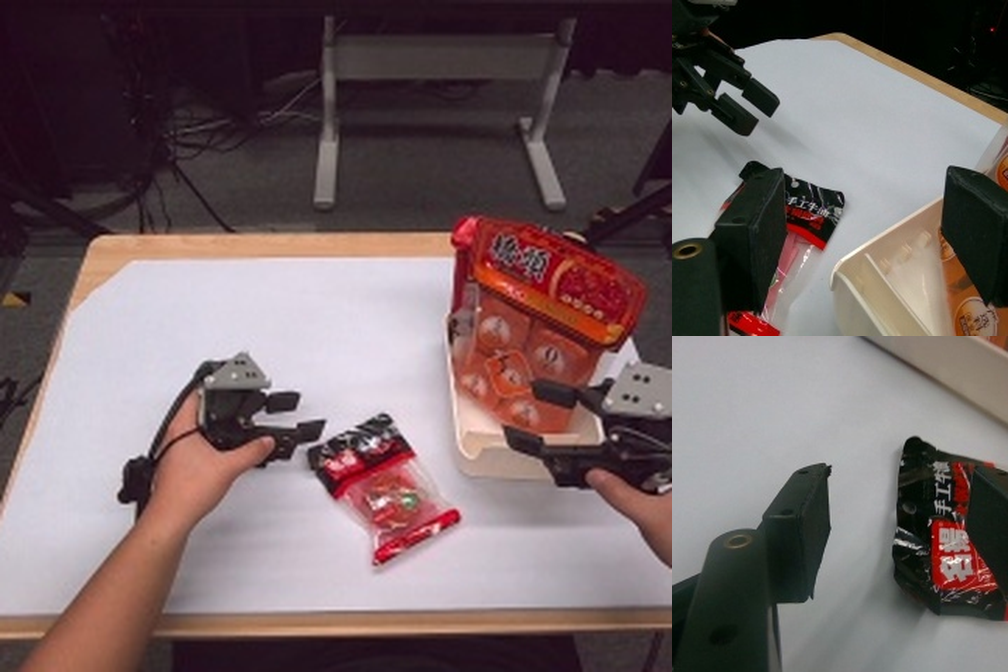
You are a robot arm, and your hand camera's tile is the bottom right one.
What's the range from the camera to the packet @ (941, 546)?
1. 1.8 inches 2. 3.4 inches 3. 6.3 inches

3

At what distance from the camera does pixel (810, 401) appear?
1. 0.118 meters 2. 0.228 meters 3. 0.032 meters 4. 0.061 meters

2

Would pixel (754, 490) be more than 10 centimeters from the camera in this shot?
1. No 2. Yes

2

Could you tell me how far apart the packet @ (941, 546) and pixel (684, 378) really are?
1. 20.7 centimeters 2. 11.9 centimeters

1

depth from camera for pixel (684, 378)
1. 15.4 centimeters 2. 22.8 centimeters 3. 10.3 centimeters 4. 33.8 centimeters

2

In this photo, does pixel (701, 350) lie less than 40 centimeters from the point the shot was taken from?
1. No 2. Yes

2

